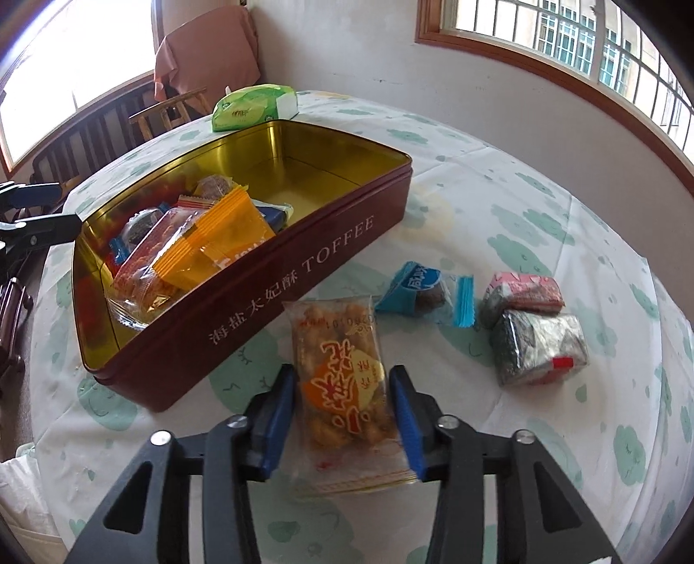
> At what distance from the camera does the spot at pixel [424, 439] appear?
Around 6.9 cm.
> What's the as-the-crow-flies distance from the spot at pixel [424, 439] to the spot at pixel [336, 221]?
Around 11.1 cm.
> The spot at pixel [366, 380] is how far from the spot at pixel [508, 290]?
Around 9.0 cm.
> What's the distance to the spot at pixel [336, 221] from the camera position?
Around 13.8 cm.
